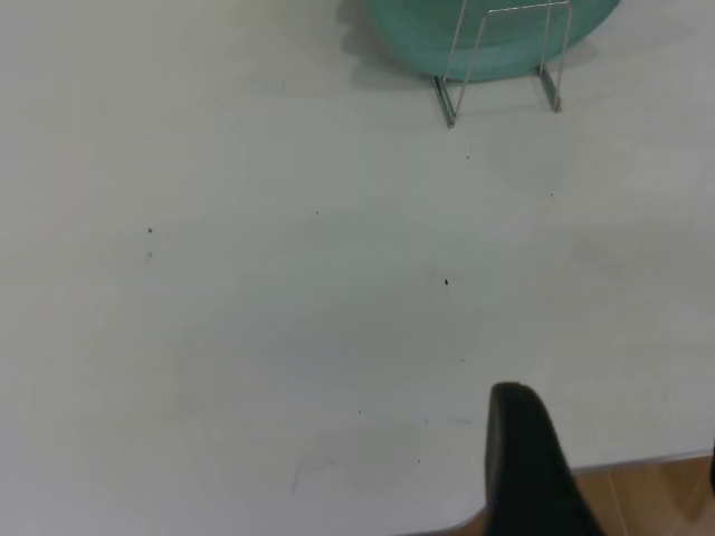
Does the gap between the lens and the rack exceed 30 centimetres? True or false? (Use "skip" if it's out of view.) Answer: true
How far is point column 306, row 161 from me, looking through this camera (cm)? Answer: roughly 52.5 centimetres
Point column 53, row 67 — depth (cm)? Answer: roughly 57.7 centimetres
